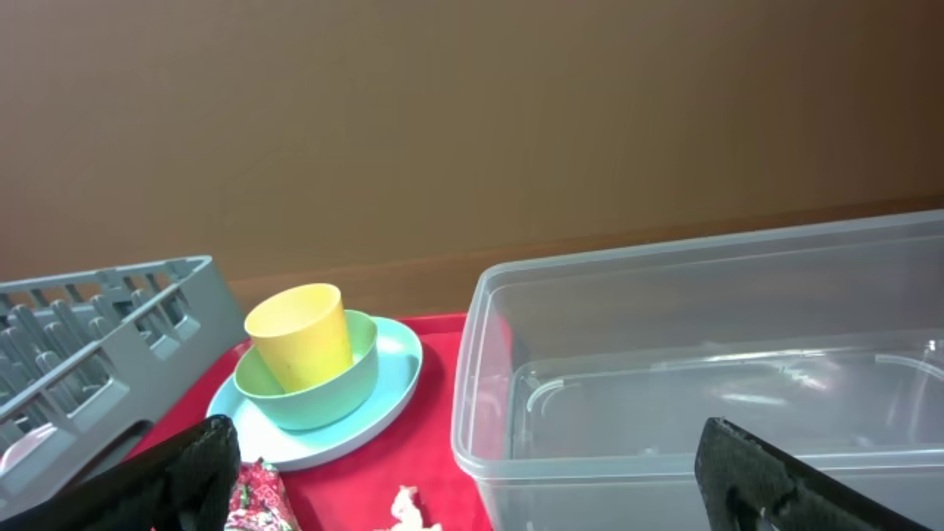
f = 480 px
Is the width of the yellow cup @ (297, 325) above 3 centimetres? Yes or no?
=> yes
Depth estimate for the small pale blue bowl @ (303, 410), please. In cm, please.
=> ~35.2 centimetres
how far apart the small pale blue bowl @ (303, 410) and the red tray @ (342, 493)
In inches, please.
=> ~2.7 inches
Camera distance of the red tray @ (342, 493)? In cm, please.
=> ~31.6 centimetres
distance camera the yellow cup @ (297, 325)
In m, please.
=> ~0.361 metres
